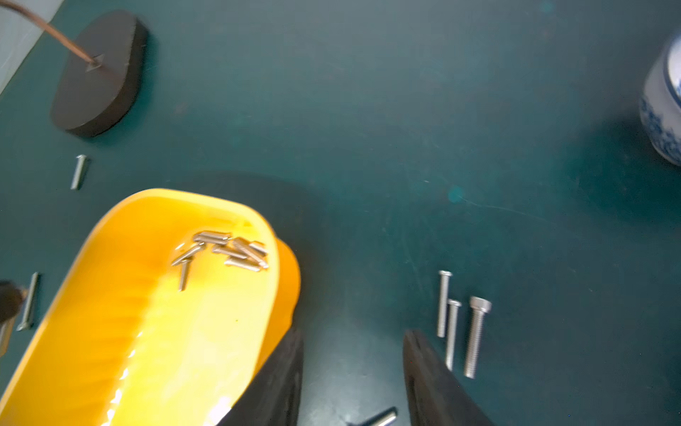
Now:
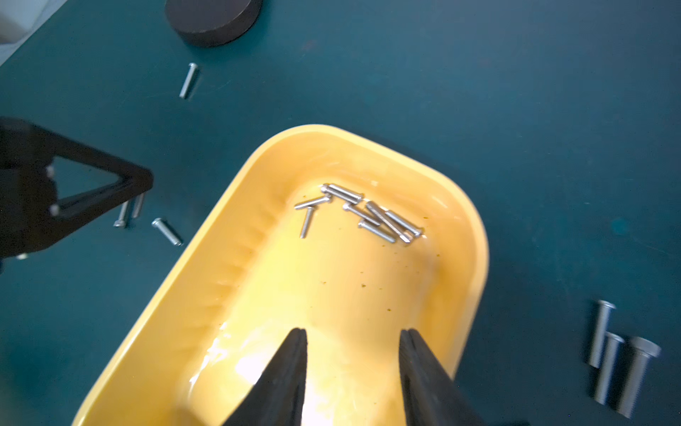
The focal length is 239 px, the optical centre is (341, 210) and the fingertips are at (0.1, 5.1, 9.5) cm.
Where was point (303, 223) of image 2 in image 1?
[180, 277]
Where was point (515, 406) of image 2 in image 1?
[381, 395]
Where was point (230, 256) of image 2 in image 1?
[106, 330]
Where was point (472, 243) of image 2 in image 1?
[288, 258]
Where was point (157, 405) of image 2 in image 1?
out of view
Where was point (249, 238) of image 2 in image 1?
[126, 307]
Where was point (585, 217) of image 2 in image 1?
[425, 194]
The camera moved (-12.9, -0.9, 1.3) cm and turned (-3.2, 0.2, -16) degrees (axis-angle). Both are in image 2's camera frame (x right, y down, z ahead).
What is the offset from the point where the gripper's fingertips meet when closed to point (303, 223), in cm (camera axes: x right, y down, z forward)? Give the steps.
Same point in image 1: (180, 277)
Lens distortion: small
Corrected for the turn = (180, 277) rotated by (3.2, -0.2, 16) degrees = (170, 217)
Parallax in x = 170 − 303 = -133 px
Pixels from centre = 170 − 341 = -171 px
Depth = (focal length × move right − pixels from centre × move ahead) / parallax = (239 × (-12.9) − (-171) × 1.3) / (-133) = (-3083.1 − (-222.3)) / (-133) = -2860.8 / (-133) = 21.5 cm
Right of the camera = (x − centre x) × depth / focal length = (303 − 341) × 21.5 / 239 = -3.4 cm
Down from the camera = (y − centre y) × depth / focal length = (223 − 210) × 21.5 / 239 = 1.2 cm
From the fingertips = (right, down, depth) − fingertips = (-3.4, 1.2, 21.5) − (0.1, 5.1, 9.5) = (-3.5, -3.9, 12.0) cm
If I closed now, would that point be between the fingertips? no
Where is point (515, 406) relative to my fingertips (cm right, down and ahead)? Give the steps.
Same point in image 1: (381, 395)
Lens distortion: small
Corrected for the turn = (381, 395) rotated by (3.2, -0.2, 16) degrees = (330, 378)
Parallax in x = 330 − 515 = -185 px
Pixels from centre = 330 − 341 = -11 px
Depth = (focal length × move right − pixels from centre × move ahead) / parallax = (239 × (-12.9) − (-11) × 1.3) / (-185) = (-3083.1 − (-14.3)) / (-185) = -3068.8 / (-185) = 16.6 cm
Right of the camera ≈ 12.1 cm
Down from the camera ≈ 12.7 cm
From the fingertips = (right, down, depth) − fingertips = (12.1, 12.7, 16.6) − (0.1, 5.1, 9.5) = (12.0, 7.6, 7.1) cm
If I closed now, would that point be between the fingertips? no
